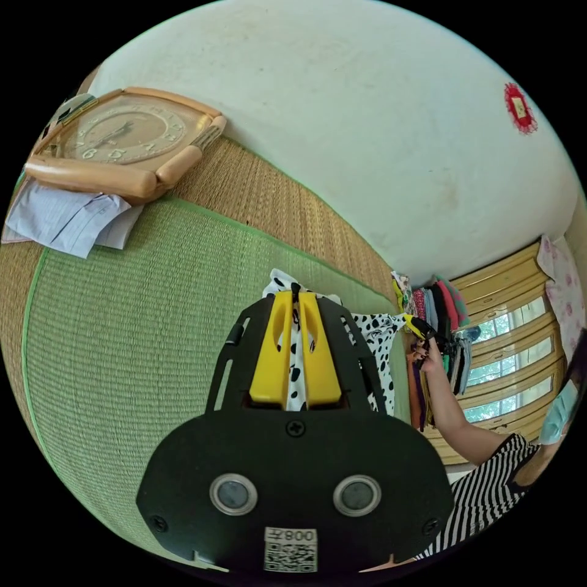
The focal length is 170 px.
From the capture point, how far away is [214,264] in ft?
0.846

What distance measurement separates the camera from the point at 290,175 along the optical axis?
504mm

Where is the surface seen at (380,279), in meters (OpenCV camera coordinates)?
(0.444, -0.100, 0.852)

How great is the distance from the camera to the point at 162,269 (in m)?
0.196

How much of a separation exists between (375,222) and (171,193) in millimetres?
812

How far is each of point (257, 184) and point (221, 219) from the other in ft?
0.595

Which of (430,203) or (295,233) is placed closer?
(295,233)

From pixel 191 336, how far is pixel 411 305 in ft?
3.912

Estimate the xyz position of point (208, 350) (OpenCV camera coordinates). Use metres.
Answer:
(-0.126, 0.073, 0.217)

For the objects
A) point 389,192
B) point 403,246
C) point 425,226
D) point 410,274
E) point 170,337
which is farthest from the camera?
point 410,274

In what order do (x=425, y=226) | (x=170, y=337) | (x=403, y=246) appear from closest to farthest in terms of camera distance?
1. (x=170, y=337)
2. (x=425, y=226)
3. (x=403, y=246)

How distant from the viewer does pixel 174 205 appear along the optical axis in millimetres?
222

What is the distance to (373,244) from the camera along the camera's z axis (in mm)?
887

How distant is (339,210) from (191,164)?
0.616 metres

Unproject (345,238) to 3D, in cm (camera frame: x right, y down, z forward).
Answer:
(19.5, -24.4, 65.4)

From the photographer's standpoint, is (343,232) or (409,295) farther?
(409,295)

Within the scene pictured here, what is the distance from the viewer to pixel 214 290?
24.7 centimetres

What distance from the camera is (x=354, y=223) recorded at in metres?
0.740

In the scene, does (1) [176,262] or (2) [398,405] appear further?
(2) [398,405]

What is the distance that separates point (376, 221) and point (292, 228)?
1.729ft

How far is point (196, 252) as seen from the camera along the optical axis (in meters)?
0.240

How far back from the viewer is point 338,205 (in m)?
0.642

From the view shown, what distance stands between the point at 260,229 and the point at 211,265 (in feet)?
0.483
